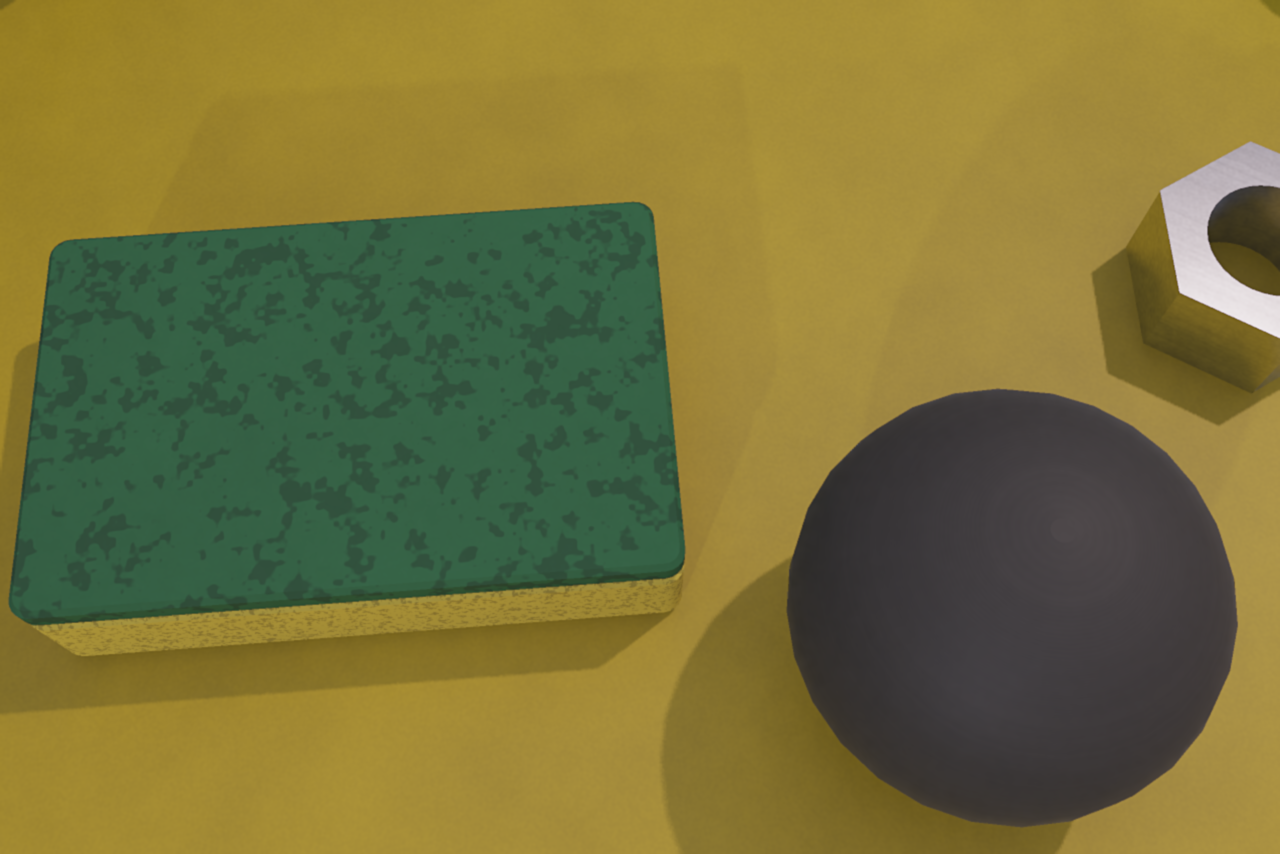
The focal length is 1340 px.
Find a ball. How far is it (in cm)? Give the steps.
Location: (1012, 607)
Edge pixels: (799, 536), (1226, 678)
Apparent size = sqrt((1226 - 799)**2 + (678 - 536)**2) = 450 px
Actual size ~ 6.3 cm
Distance from the camera = focal length * actual size / apparent size = 1340 * 6.3 / 450 = 18.8 cm
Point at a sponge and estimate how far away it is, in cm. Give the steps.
Location: (350, 431)
Edge pixels: (26, 451), (671, 403)
Apparent size = sqrt((671 - 26)**2 + (451 - 403)**2) = 647 px
Actual size ~ 11.0 cm
Distance from the camera = focal length * actual size / apparent size = 1340 * 11.0 / 647 = 22.8 cm
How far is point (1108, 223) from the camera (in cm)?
27.6
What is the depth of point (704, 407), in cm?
26.0
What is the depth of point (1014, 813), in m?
0.191
